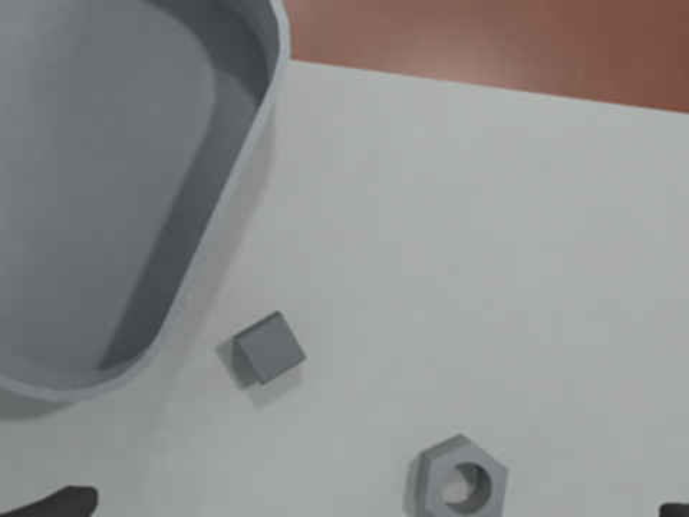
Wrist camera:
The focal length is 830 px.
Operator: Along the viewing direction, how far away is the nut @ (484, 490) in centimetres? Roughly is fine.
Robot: 40 centimetres
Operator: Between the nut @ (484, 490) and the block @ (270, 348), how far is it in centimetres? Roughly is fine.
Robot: 13 centimetres
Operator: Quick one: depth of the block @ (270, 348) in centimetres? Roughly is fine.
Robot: 37 centimetres
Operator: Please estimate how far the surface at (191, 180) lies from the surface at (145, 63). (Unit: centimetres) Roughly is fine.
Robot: 6 centimetres
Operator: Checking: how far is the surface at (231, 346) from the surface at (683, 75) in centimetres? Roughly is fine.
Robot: 27 centimetres
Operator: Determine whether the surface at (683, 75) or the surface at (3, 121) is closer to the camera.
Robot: the surface at (3, 121)
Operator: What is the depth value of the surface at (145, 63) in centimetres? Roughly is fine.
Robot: 39 centimetres
